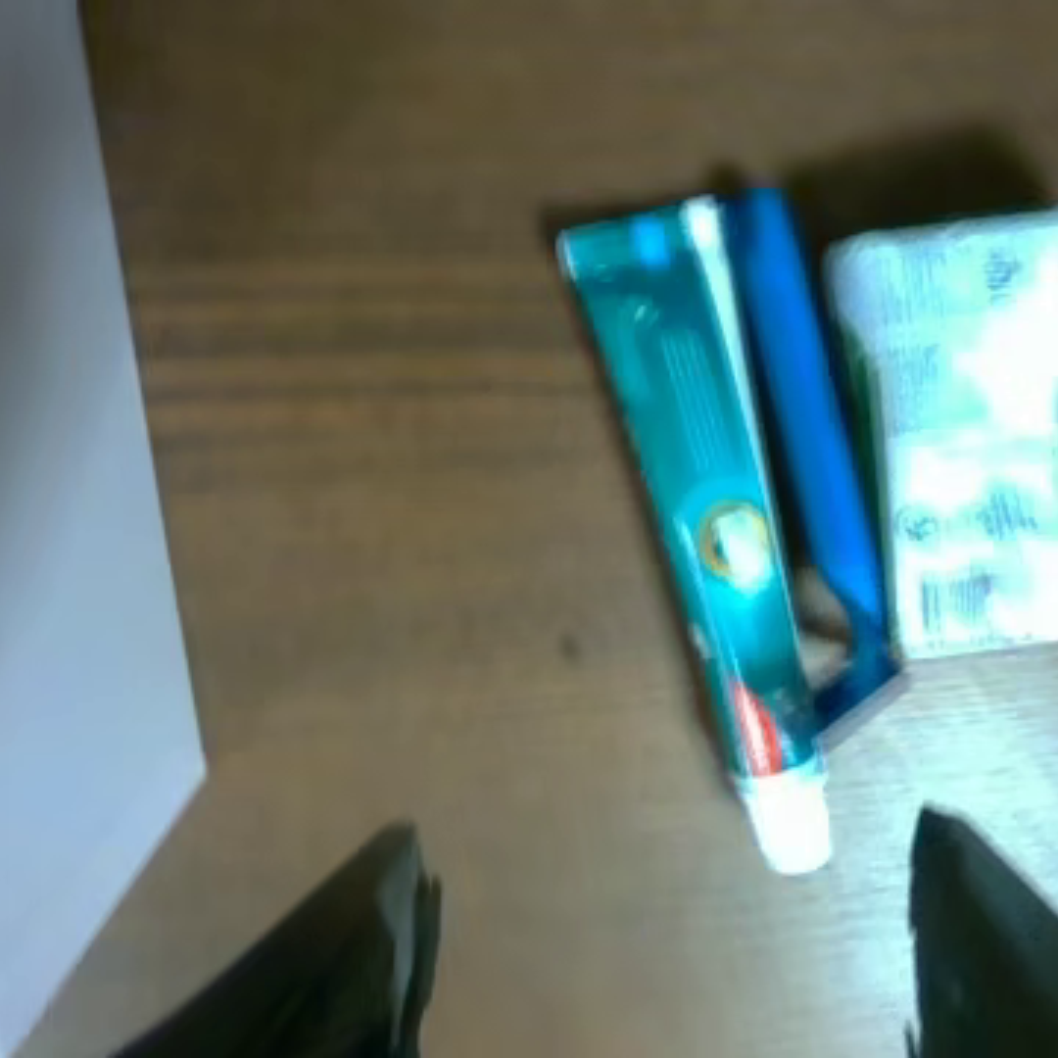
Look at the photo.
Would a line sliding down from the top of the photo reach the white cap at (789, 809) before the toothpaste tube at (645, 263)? no
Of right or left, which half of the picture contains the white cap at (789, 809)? right
